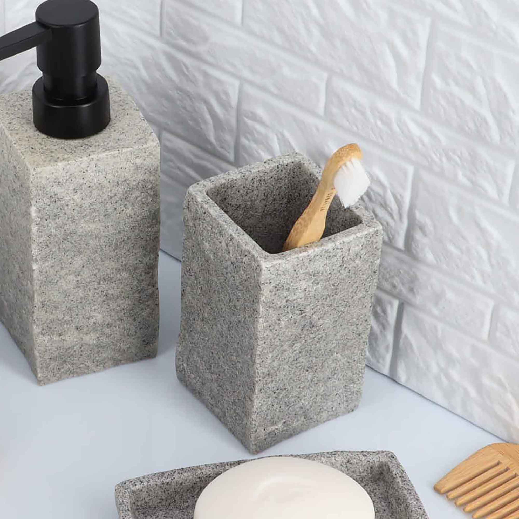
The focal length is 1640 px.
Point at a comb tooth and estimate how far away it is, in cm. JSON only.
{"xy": [467, 470], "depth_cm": 82.7}
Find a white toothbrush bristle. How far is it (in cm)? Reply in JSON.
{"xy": [350, 182], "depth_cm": 76.9}
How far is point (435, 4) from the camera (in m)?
0.775
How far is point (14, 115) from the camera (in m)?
0.848
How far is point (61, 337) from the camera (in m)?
0.872
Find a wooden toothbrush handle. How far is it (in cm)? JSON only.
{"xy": [311, 219], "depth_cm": 79.6}
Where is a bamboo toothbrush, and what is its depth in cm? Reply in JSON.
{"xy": [329, 184], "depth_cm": 78.4}
